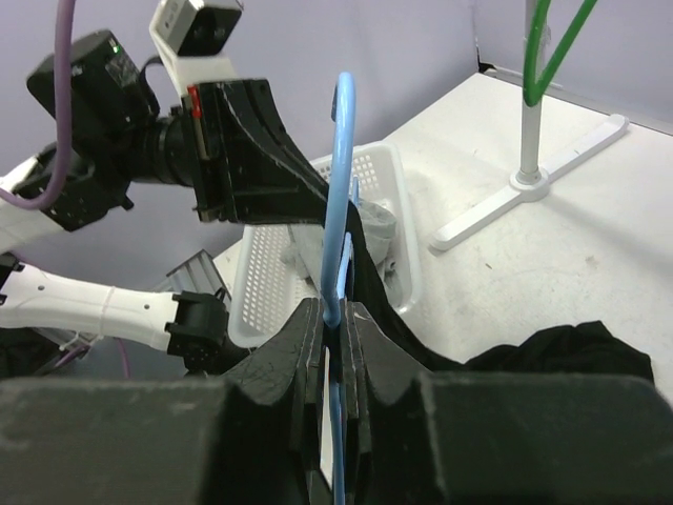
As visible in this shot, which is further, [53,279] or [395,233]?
[395,233]

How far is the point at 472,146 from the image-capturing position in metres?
0.77

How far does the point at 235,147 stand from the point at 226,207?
0.148 feet

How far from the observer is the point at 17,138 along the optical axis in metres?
0.59

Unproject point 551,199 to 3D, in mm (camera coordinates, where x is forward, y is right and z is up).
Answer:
(629, 332, 79)

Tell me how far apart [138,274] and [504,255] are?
26.26 inches

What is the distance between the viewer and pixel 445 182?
0.73 meters

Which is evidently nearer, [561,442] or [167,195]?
[561,442]

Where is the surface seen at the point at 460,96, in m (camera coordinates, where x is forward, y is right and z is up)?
(0.881, 0.269, 0.331)

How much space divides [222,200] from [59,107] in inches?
4.92

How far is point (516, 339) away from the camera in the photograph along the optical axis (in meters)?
0.52

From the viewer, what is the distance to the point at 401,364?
87 mm

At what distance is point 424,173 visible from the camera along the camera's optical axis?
2.520 feet

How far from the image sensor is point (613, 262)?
532 millimetres

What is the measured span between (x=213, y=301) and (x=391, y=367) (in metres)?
0.51

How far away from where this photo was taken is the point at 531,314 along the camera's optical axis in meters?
0.53

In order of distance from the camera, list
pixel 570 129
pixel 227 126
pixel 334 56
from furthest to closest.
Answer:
pixel 334 56
pixel 570 129
pixel 227 126

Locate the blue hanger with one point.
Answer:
(342, 158)
